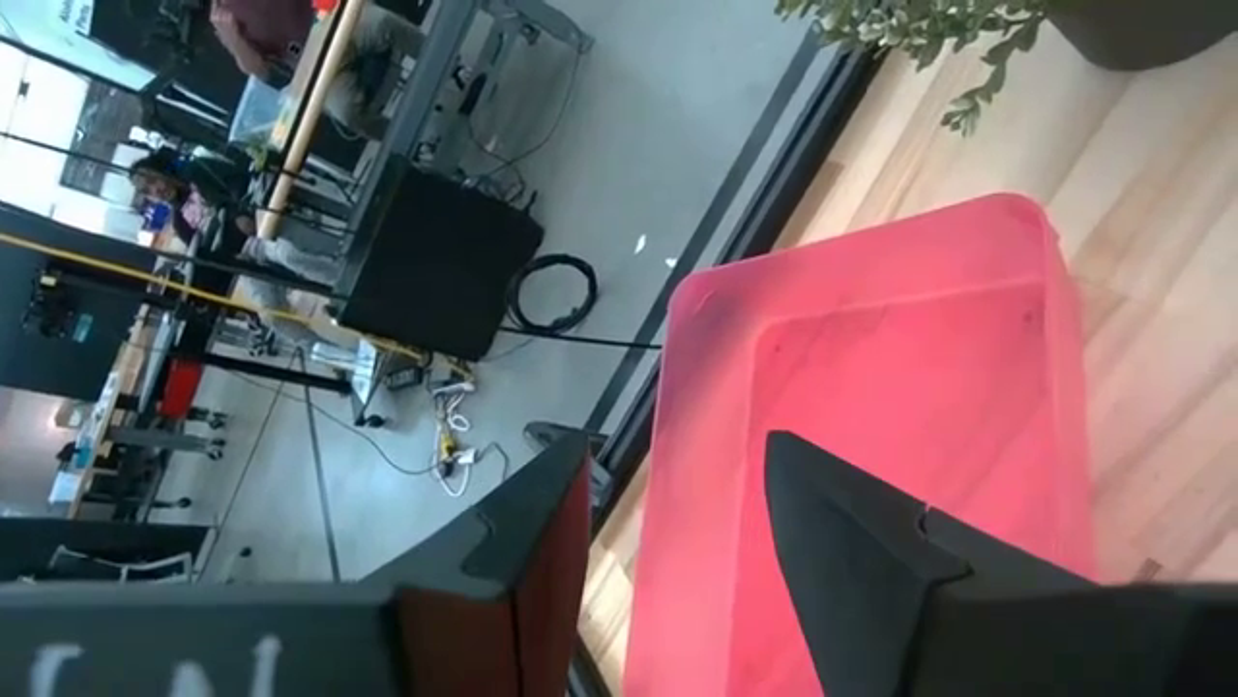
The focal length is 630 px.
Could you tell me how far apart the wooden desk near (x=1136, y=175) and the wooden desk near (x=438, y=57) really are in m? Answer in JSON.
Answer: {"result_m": 2.469}
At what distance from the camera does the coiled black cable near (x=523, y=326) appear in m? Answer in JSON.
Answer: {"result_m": 1.982}
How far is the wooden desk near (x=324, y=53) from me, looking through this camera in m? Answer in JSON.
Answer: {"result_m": 2.178}
